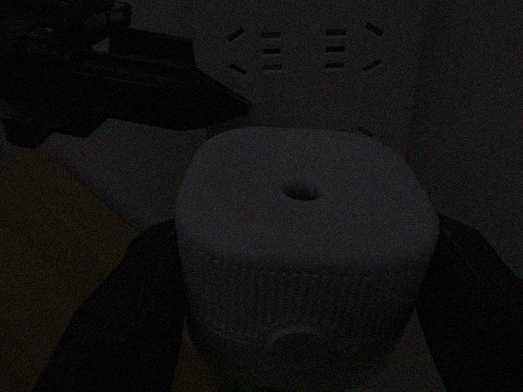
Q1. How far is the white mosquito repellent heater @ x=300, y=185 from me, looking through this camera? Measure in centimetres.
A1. 9.0 centimetres

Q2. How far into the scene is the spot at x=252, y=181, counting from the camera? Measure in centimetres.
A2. 8.5 centimetres

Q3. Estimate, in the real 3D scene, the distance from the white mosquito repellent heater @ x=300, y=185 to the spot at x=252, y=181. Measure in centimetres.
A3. 1.2 centimetres

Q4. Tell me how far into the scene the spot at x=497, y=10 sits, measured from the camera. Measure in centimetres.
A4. 13.5 centimetres

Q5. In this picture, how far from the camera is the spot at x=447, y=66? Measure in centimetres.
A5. 15.4 centimetres

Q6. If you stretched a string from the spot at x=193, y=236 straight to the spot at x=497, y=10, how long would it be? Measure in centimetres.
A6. 14.3 centimetres

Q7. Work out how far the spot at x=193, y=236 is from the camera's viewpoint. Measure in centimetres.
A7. 7.0 centimetres

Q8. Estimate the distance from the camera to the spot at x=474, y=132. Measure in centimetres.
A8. 16.0 centimetres

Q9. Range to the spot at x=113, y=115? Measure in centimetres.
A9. 15.2 centimetres

